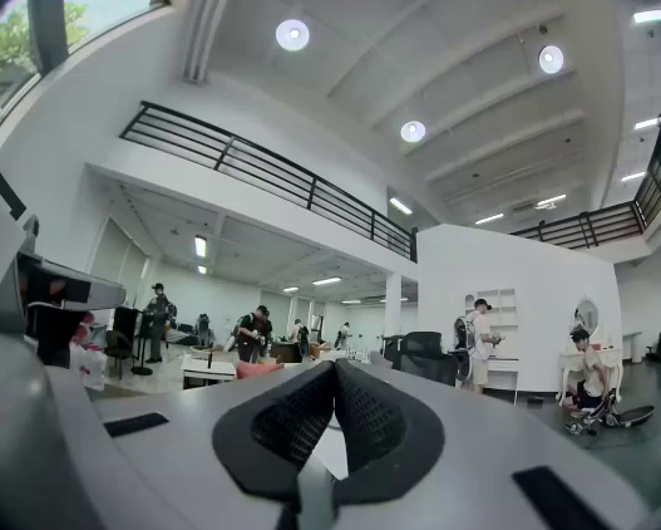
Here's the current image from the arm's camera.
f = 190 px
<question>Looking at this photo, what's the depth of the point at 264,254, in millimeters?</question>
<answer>Close to 4743 mm.</answer>
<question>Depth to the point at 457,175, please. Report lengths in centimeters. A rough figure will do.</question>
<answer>Somewhere near 610 cm.</answer>
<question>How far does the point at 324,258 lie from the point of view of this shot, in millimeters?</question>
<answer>Around 4243 mm.</answer>
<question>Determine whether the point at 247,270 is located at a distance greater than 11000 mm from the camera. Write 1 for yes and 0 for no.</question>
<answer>0</answer>
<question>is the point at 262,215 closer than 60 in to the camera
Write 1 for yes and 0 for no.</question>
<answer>0</answer>
